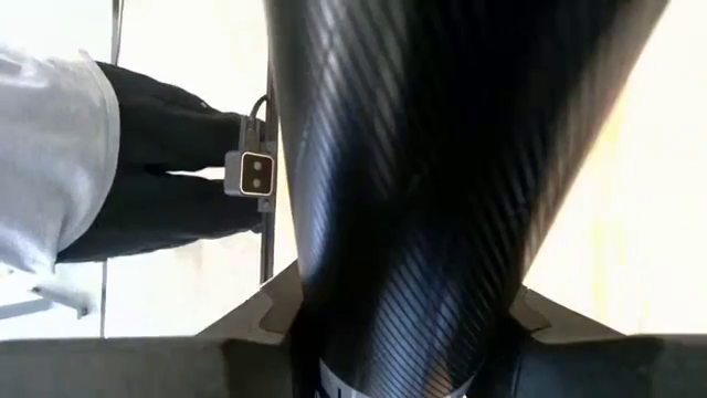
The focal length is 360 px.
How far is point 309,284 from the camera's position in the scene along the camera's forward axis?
66 millimetres

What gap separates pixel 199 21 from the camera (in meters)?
1.756

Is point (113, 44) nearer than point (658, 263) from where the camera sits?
No

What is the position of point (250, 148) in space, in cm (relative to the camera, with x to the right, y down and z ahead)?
(-10.7, -5.5, 38.9)

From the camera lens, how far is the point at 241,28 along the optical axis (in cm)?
160.1

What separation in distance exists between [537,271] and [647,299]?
6.7 centimetres

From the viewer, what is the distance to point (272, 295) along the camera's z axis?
0.232 ft

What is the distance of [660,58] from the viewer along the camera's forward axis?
0.783 feet

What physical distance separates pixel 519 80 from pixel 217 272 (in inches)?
67.54

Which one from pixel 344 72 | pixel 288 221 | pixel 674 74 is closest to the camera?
pixel 344 72

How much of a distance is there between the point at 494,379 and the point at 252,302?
4.9cm

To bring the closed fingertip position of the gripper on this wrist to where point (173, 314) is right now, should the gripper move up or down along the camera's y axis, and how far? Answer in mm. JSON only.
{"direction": "down", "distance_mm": 545}

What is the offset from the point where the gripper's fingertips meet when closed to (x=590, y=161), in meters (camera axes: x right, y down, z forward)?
(0.164, -0.045, 0.147)

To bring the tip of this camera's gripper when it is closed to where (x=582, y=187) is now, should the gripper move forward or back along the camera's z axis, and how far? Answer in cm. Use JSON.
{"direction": "forward", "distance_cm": 14.9}

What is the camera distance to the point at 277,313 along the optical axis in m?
0.064

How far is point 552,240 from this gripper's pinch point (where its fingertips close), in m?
0.213

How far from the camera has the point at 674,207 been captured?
23.2 centimetres

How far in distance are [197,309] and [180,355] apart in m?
1.835

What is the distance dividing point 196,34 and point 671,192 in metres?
1.978

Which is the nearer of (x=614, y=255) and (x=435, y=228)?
(x=435, y=228)

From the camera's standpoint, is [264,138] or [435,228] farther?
[264,138]

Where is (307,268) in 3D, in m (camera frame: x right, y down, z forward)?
(-0.007, 0.012, 0.065)

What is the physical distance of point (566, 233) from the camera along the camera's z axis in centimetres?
26.3

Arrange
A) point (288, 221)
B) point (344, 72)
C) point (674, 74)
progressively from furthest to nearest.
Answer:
1. point (288, 221)
2. point (674, 74)
3. point (344, 72)

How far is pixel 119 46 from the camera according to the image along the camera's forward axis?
2.070m

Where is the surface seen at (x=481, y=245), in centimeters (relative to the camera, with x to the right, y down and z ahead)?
(1.9, 0.7, 5.2)

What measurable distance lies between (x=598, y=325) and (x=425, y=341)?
0.030 meters
